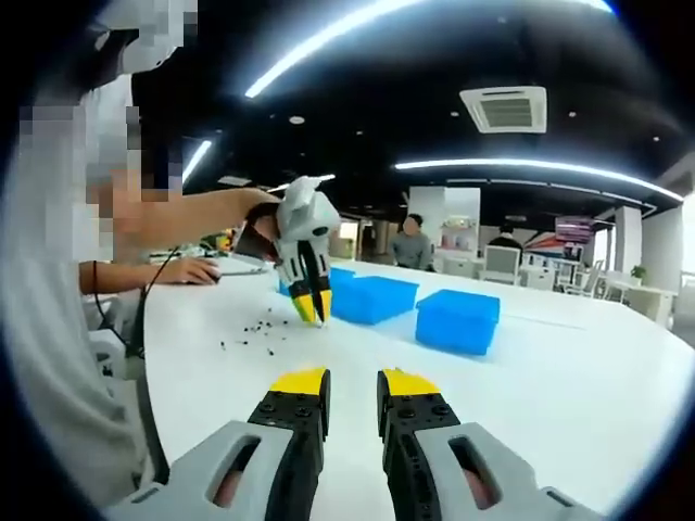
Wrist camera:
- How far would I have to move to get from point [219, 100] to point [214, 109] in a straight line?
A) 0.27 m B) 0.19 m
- A) 0.27 m
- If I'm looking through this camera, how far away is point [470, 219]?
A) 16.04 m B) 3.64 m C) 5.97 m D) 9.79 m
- B) 3.64 m
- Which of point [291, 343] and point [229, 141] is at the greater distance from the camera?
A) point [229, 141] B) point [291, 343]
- A) point [229, 141]
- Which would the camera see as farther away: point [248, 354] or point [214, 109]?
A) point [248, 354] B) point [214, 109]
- B) point [214, 109]
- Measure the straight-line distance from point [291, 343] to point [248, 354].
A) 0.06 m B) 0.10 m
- A) 0.06 m
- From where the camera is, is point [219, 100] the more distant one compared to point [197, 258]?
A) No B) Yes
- B) Yes
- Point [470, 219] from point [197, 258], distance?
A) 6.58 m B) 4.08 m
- B) 4.08 m
